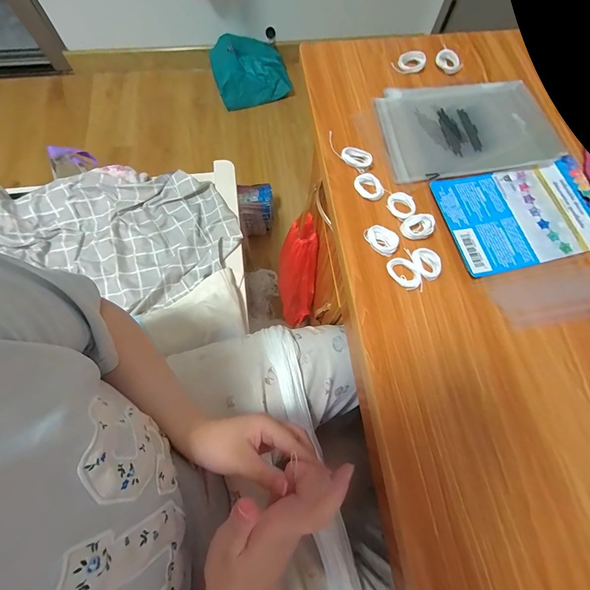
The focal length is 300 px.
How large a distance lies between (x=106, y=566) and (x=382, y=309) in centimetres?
28.3

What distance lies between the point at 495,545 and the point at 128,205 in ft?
2.68

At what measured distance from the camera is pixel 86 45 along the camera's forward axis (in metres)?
1.43

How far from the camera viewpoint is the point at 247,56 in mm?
1369

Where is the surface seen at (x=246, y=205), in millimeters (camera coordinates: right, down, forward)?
(-179, -327, 1103)

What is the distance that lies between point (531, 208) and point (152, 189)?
724 mm

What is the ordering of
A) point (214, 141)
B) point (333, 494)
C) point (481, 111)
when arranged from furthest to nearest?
point (214, 141)
point (481, 111)
point (333, 494)

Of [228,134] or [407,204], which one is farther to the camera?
[228,134]

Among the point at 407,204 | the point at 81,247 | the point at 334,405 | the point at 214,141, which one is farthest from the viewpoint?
the point at 214,141

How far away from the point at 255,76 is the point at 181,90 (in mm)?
350

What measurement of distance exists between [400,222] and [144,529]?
1.183 ft

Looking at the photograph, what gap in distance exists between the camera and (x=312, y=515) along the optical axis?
0.24 m

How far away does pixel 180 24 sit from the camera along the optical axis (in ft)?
4.58

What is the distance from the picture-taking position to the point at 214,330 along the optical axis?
589 millimetres

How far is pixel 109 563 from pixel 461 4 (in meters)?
1.93

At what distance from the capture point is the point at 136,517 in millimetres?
231

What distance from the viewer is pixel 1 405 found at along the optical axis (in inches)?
6.39

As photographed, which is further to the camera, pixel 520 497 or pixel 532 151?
pixel 532 151

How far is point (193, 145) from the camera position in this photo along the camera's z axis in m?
1.33

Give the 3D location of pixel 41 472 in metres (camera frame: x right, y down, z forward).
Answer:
(-0.148, 0.104, 0.176)

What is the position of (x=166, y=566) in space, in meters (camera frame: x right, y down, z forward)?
(-0.108, 0.227, 0.252)

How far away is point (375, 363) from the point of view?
0.28 meters

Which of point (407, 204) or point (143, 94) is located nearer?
point (407, 204)
